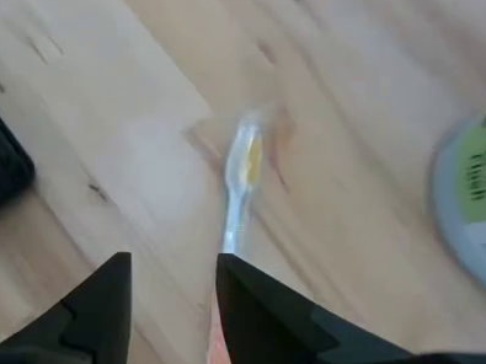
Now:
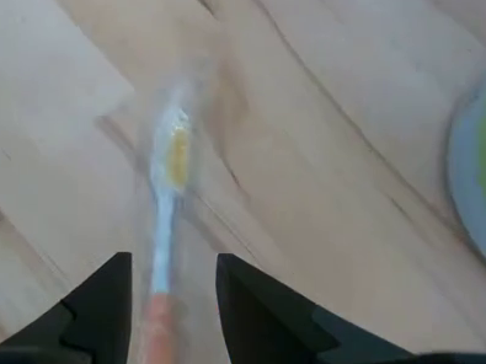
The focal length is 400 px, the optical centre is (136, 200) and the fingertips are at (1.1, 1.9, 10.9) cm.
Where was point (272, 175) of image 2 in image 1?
[313, 185]
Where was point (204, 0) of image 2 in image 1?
[264, 49]
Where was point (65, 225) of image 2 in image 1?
[157, 209]
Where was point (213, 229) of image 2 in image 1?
[269, 223]
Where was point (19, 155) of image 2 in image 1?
[121, 151]
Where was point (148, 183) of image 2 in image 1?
[223, 181]
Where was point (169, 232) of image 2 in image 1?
[237, 220]
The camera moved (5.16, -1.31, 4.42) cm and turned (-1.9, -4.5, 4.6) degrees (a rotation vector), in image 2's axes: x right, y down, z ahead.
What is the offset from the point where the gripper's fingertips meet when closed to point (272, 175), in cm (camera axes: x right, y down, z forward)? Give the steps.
Match in image 1: (313, 185)
Lens distortion: small
Corrected for the turn = (313, 185) rotated by (1.9, 4.5, -4.6) degrees = (350, 155)
Disparity in x = 350 - 272 = 78 px
Pixels from centre = 350 - 136 = 214 px
Depth = (focal length × move right - pixels from centre × move ahead) / disparity = (400 × 5.16 - 214 × 4.42) / 78 = (2064 - 945.88) / 78 = 1118.12 / 78 = 14.3 cm
Right of the camera = (x - centre x) × depth / focal length = (272 - 136) × 14.3 / 400 = 4.9 cm
Down from the camera = (y - centre y) × depth / focal length = (175 - 200) × 14.3 / 400 = -0.9 cm
From the fingertips = (right, down, depth) - fingertips = (4.9, -0.9, 14.3) - (1.1, 1.9, 10.9) = (3.8, -2.8, 3.4) cm
Would the fingertips close on that exact spot? no
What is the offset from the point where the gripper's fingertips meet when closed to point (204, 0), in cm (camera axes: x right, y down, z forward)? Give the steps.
Match in image 1: (264, 49)
Lens distortion: small
Corrected for the turn = (264, 49) rotated by (1.9, 4.5, -4.6) degrees = (288, 18)
Disparity in x = 288 - 204 = 84 px
Pixels from centre = 288 - 136 = 152 px
Depth = (focal length × move right - pixels from centre × move ahead) / disparity = (400 × 5.16 - 152 × 4.42) / 84 = (2064 - 671.84) / 84 = 1392.16 / 84 = 16.6 cm
Right of the camera = (x - centre x) × depth / focal length = (204 - 136) × 16.6 / 400 = 2.8 cm
Down from the camera = (y - centre y) × depth / focal length = (0 - 200) × 16.6 / 400 = -8.3 cm
From the fingertips = (right, down, depth) - fingertips = (2.8, -8.3, 16.6) - (1.1, 1.9, 10.9) = (1.7, -10.2, 5.7) cm
Would the fingertips close on that exact spot? no
